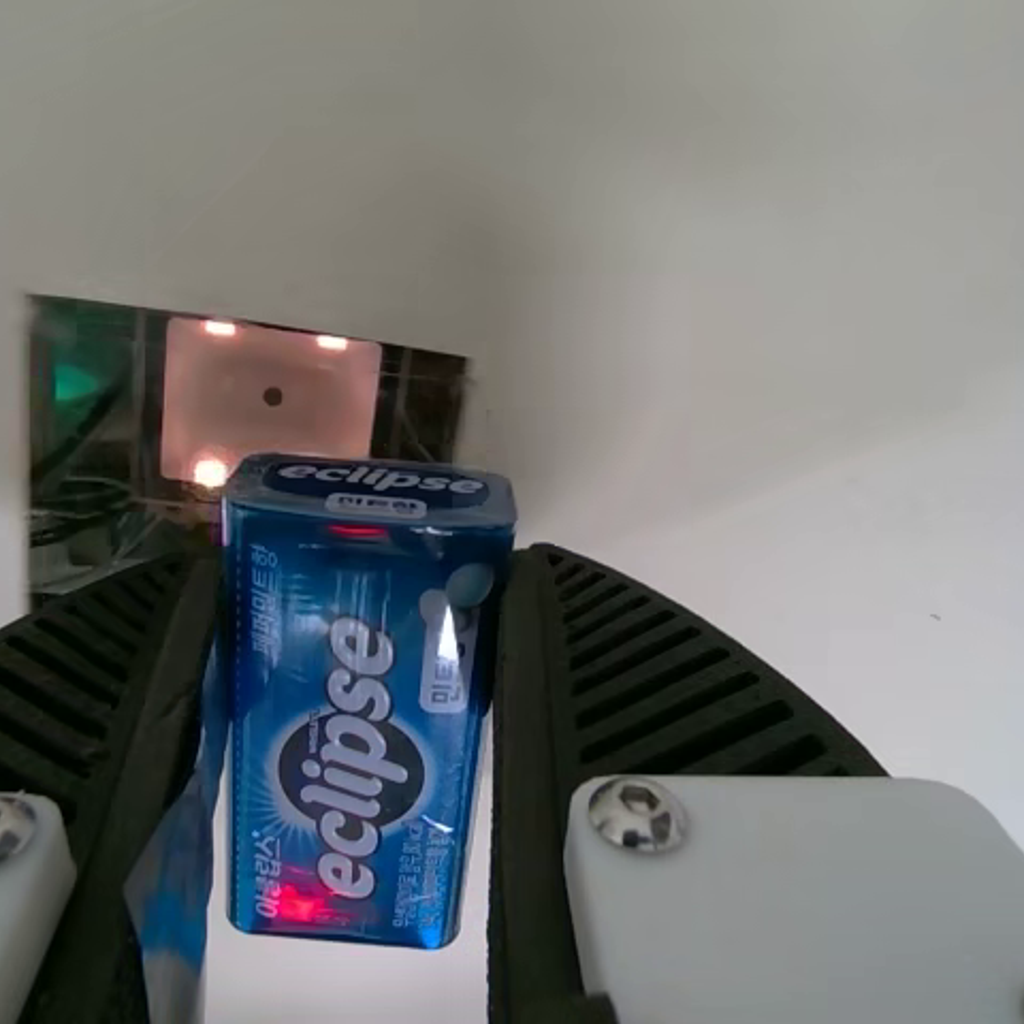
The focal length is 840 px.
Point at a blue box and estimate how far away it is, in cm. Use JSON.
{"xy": [368, 566], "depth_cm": 11.1}
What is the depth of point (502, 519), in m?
0.113
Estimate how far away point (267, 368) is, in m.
0.135
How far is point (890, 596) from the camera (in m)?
0.159
